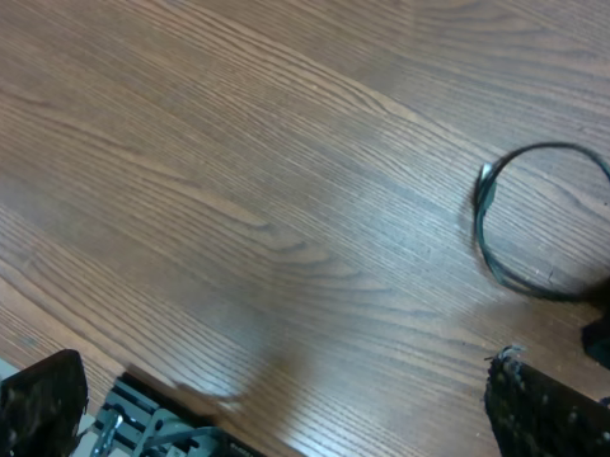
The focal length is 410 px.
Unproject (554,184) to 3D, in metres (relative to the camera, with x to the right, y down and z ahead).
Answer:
(0.231, -0.041, 0.389)

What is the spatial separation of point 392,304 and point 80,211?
33.0 centimetres

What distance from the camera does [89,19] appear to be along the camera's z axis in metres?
0.42

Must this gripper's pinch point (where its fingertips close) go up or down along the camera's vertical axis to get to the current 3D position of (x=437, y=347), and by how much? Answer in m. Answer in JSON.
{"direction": "down", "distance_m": 0.079}

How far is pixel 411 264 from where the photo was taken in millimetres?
397

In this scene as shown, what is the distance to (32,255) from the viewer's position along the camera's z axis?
423 mm

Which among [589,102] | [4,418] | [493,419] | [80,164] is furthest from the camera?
[80,164]

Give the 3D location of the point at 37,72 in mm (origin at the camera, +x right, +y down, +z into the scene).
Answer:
(-285, -166, 427)

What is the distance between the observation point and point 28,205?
0.42 m

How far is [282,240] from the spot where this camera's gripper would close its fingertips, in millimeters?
312

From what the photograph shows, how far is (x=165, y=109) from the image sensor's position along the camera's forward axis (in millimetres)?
416

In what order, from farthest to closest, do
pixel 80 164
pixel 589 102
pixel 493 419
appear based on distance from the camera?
pixel 80 164 → pixel 589 102 → pixel 493 419

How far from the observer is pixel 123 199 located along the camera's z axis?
418 millimetres

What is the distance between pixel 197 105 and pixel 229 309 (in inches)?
8.15

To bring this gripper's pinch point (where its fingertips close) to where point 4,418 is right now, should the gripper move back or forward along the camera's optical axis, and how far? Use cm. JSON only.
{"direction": "back", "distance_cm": 2.7}

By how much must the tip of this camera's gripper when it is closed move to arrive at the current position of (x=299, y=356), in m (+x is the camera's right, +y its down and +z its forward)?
(-0.001, 0.091, 0.308)

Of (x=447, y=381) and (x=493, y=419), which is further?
(x=447, y=381)

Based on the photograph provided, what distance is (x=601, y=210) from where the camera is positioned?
38.6 centimetres

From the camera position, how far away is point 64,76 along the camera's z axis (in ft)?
1.39

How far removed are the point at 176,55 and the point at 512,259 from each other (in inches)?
15.21

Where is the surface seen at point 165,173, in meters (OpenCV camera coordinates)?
(-0.142, -0.056, 0.415)

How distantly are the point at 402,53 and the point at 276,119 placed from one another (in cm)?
13.7

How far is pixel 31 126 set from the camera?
0.43 metres

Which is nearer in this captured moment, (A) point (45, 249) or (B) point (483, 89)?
(B) point (483, 89)

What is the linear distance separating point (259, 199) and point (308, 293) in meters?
0.10

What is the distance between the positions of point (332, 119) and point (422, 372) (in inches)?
10.14

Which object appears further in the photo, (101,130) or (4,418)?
(101,130)
